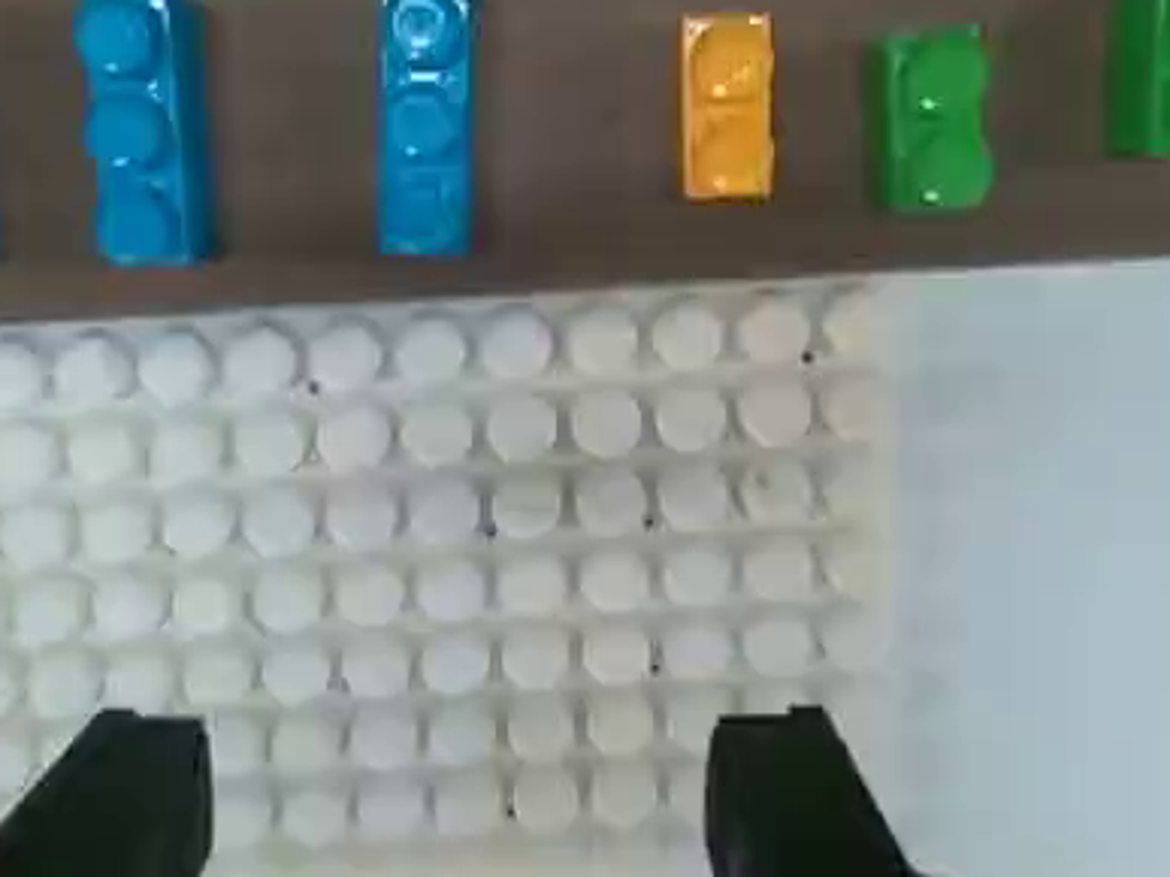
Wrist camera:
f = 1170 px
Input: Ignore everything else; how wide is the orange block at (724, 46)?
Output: 3 centimetres.
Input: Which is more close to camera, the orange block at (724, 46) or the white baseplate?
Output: The orange block.
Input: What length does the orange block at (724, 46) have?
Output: 6 centimetres.
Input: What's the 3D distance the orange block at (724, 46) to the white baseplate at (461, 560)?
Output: 21 centimetres.
